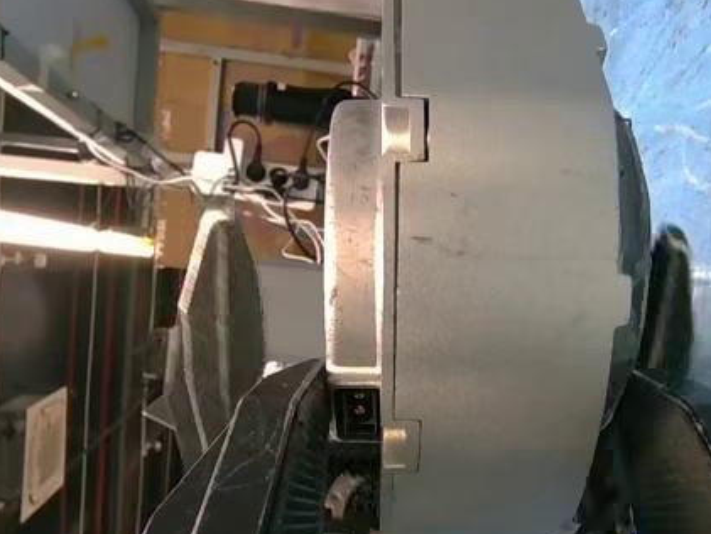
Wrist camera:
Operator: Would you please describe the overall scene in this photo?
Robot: A large grey object with a flat casing fills much of the view, with black gripper fingers reaching in from the bottom. On the left there are cables, plugs, a bright light and a tan panel in the background. A blue, scuffed-looking surface is visible on the right.
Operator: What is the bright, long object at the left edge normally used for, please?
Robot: It is a light, normally used to illuminate an area.
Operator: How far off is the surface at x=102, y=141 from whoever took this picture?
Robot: The surface at x=102, y=141 sits about 94.2 centimetres away.
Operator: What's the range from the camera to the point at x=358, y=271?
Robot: I'd say 9.1 centimetres.
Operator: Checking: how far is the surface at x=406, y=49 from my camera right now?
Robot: Approximately 9.1 centimetres.
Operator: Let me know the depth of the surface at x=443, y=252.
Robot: Roughly 7.9 centimetres from the viewpoint.
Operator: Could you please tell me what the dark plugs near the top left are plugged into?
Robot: A white power strip.
